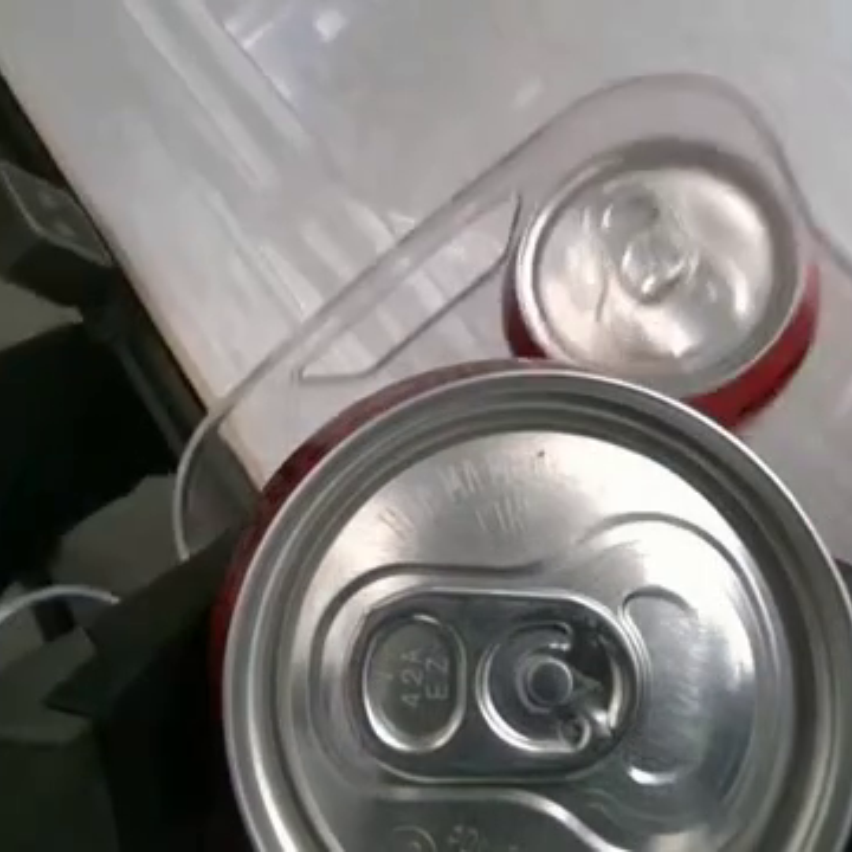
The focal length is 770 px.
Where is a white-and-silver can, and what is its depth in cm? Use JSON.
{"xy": [547, 661], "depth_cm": 7.3}
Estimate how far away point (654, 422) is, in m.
0.076
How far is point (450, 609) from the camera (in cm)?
7.4
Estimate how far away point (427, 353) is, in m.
0.298
